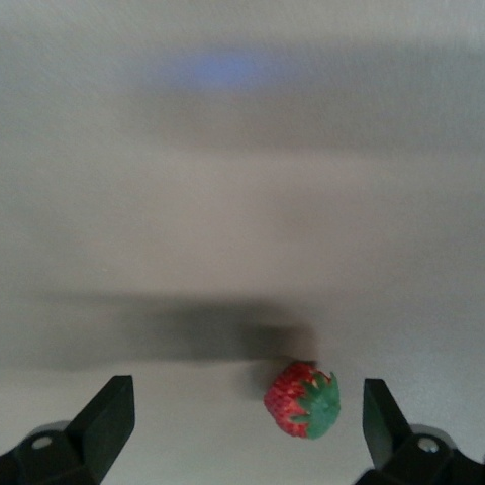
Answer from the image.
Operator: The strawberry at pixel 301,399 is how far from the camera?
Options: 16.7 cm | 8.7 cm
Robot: 16.7 cm
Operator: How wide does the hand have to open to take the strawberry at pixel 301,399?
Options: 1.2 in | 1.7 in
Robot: 1.2 in
